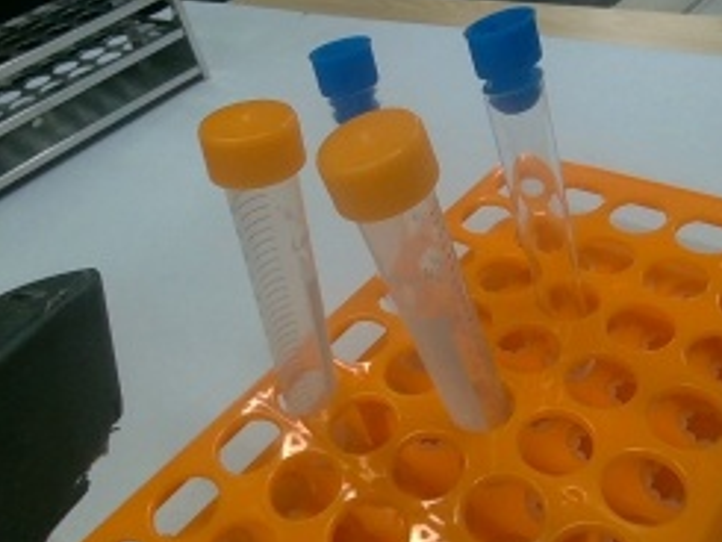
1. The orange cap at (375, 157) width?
Roughly 2.0 cm.
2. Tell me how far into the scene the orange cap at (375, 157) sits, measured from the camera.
Roughly 11.0 cm.
